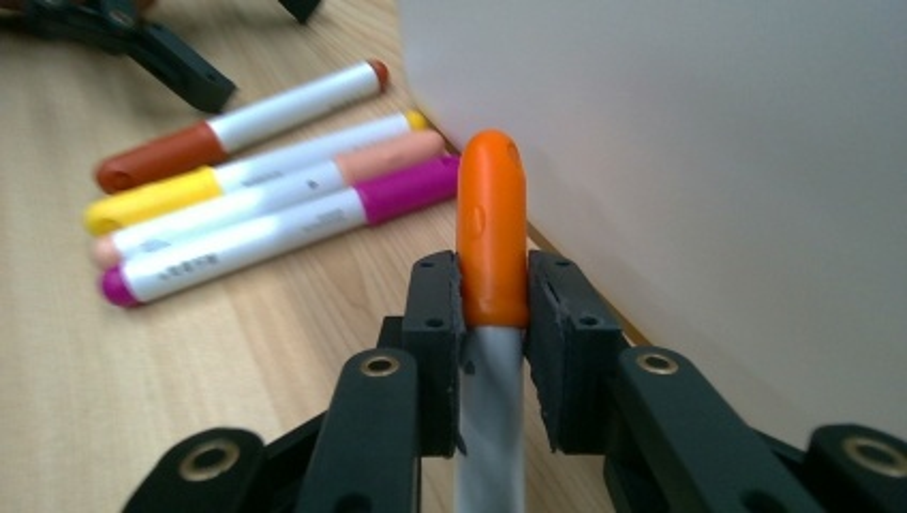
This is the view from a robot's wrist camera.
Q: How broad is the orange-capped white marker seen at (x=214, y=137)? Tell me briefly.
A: My estimate is 14mm.
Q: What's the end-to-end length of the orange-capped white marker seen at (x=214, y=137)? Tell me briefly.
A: I'd say 133mm.
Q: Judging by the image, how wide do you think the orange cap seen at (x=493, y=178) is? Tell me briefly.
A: 15mm, roughly.
